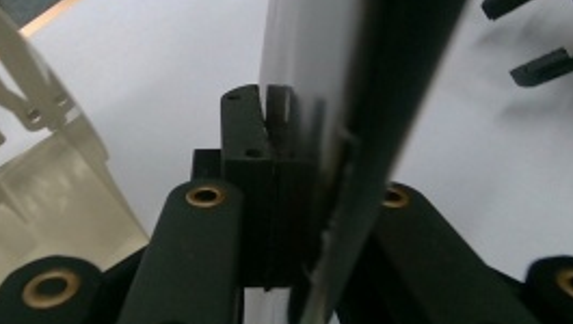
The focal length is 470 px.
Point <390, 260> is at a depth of 6.7 cm.
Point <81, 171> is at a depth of 36.1 cm.
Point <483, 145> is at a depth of 39.1 cm.
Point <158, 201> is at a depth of 35.7 cm.
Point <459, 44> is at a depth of 44.5 cm.
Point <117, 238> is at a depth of 33.8 cm.
